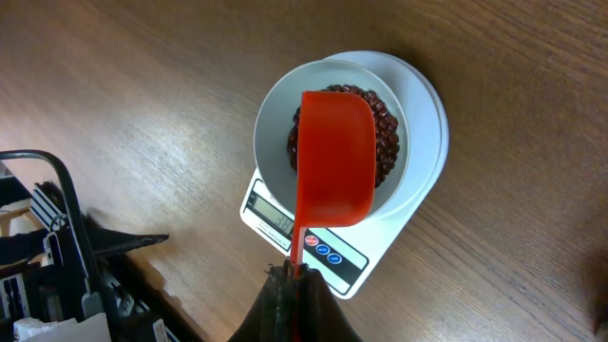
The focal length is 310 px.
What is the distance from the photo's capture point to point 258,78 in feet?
1.105

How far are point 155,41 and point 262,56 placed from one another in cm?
16.8

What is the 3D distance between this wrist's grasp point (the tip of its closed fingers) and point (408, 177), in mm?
175

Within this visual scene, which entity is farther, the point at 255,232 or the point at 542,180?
the point at 255,232

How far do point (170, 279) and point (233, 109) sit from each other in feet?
0.897

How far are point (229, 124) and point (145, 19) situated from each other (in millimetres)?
190

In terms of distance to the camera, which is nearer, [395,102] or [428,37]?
[395,102]

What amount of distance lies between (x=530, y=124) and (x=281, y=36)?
0.780 ft

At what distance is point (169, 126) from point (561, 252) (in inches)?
16.97

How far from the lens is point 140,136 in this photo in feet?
1.424

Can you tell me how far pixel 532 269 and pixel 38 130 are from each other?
74.7 centimetres

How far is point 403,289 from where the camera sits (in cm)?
29.9

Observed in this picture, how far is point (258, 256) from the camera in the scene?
1.218ft

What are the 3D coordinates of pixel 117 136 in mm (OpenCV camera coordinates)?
(-274, -51, 456)

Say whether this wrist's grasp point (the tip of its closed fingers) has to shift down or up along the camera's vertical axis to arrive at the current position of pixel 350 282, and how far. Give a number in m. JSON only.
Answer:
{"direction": "down", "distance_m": 0.076}

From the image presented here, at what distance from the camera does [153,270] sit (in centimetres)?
46.4

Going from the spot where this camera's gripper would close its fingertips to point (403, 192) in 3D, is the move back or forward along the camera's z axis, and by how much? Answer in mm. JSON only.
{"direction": "forward", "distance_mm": 153}

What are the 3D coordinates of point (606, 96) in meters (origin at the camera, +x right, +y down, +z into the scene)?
(0.215, -0.052, 0.216)

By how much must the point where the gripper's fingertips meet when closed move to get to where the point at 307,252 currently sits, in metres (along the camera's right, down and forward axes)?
(0.006, 0.050, 0.226)

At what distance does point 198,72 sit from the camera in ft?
1.222

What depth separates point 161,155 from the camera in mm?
421

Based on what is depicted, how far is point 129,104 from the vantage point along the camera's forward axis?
1.427 ft

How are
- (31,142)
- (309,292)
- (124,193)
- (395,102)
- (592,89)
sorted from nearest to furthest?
(309,292) → (395,102) → (592,89) → (124,193) → (31,142)

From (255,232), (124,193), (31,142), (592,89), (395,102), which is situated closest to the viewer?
(395,102)

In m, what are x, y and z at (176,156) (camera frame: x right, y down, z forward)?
(-0.166, -0.019, 0.408)

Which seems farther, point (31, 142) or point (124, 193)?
point (31, 142)

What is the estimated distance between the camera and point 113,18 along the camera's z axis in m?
0.426
